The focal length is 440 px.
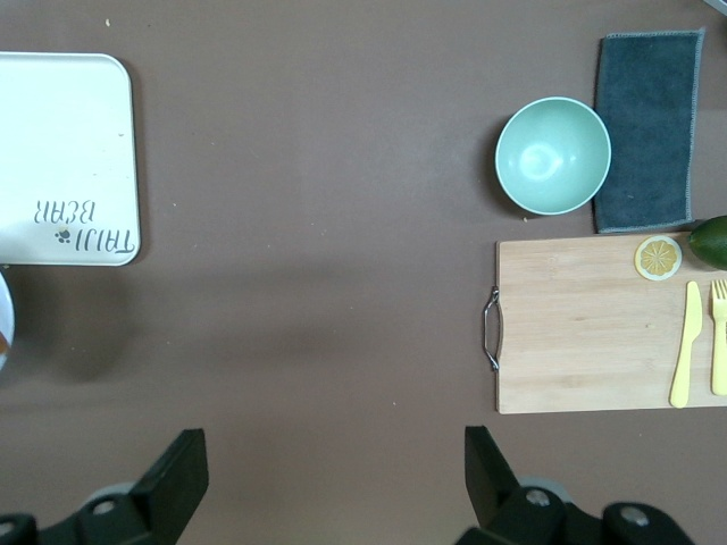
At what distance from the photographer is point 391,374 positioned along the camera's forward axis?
60.3 cm

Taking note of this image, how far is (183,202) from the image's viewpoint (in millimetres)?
576

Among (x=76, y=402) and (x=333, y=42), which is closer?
(x=333, y=42)

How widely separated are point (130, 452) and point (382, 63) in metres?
0.640

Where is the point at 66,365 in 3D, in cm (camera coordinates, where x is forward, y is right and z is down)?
(61.2, -42.1, 12.8)

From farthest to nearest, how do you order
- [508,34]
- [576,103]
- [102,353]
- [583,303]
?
[102,353] → [583,303] → [508,34] → [576,103]

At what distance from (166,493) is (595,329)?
581 millimetres

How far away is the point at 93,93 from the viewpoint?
55.5cm

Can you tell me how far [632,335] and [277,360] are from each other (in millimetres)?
476

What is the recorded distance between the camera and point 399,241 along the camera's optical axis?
578mm

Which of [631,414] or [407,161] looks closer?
[407,161]

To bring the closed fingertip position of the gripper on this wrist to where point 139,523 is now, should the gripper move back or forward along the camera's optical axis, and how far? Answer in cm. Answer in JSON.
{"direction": "back", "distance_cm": 6.6}

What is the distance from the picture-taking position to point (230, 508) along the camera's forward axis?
2.096ft

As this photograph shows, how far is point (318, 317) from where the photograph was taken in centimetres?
59.5

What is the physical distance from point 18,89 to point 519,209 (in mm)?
661

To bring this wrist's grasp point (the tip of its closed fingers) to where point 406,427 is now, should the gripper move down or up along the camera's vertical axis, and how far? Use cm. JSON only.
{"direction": "down", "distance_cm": 15.5}

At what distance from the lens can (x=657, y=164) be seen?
1.811 feet

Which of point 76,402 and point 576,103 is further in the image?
point 76,402

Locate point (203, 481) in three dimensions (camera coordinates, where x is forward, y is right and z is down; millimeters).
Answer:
(146, -54, 70)

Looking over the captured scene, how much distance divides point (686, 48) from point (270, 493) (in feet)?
2.635

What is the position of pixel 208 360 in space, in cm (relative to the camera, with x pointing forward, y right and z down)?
(60.7, -21.8, 12.0)

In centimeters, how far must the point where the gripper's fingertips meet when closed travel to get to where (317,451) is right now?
50.1

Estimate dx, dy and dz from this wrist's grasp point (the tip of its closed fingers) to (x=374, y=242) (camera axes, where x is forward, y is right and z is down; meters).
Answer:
(0.415, 0.022, -0.102)

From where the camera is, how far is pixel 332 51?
544mm

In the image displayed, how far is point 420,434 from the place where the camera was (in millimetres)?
615

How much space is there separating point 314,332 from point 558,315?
32.5 cm

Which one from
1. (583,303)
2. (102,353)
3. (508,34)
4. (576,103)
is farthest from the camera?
(102,353)
